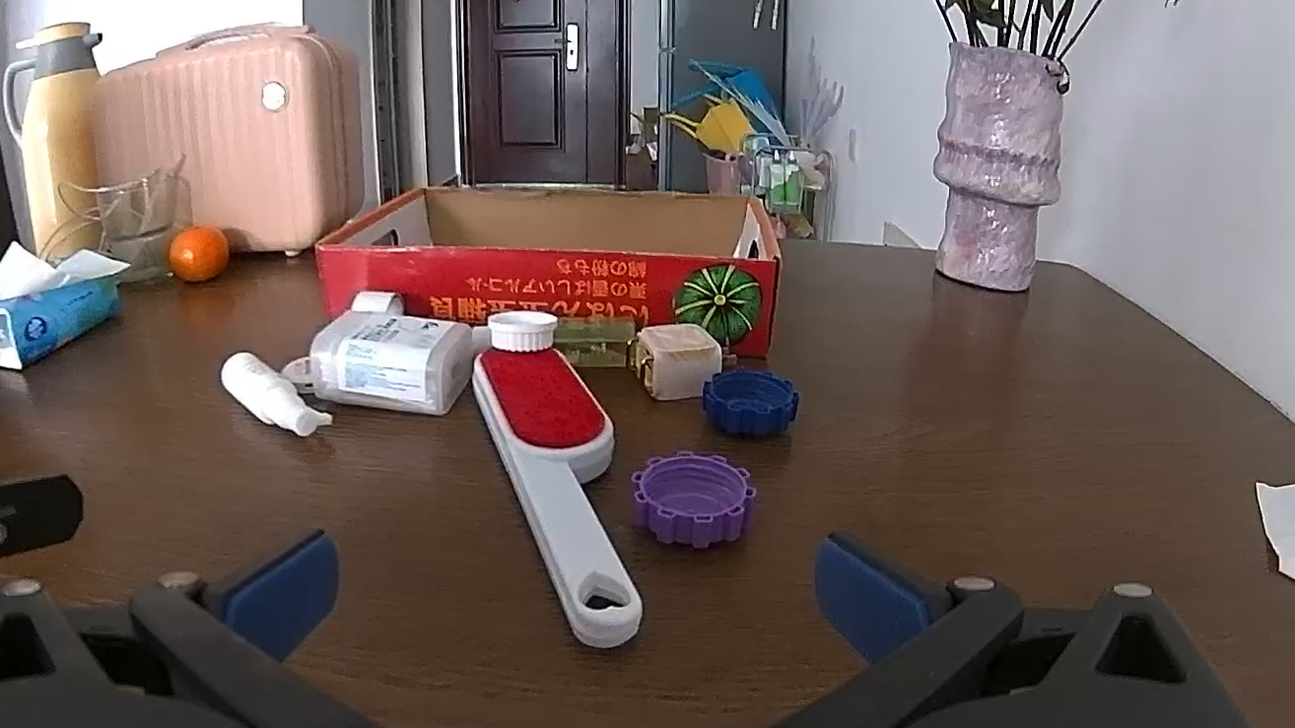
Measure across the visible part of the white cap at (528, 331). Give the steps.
True span ≈ 3.9 cm
Edges: (489, 331), (555, 331)
Span in the image = 555 - 489 = 66 px
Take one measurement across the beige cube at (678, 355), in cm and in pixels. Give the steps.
True span ≈ 4.8 cm
Edges: (678, 324), (678, 400)
Span in the image = 400 - 324 = 76 px
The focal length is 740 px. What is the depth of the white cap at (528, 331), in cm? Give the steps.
Depth = focal length * true span / span in the image = 740 * 3.9 / 66 = 43.7 cm
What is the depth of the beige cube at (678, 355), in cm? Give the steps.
Depth = focal length * true span / span in the image = 740 * 4.8 / 76 = 46.7 cm
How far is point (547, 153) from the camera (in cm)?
494.0
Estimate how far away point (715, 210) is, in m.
0.682
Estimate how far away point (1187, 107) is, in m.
0.526
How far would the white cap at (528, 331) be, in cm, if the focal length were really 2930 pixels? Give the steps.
Depth = focal length * true span / span in the image = 2930 * 3.9 / 66 = 173.1 cm
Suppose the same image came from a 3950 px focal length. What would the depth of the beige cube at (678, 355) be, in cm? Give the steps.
Depth = focal length * true span / span in the image = 3950 * 4.8 / 76 = 249.5 cm
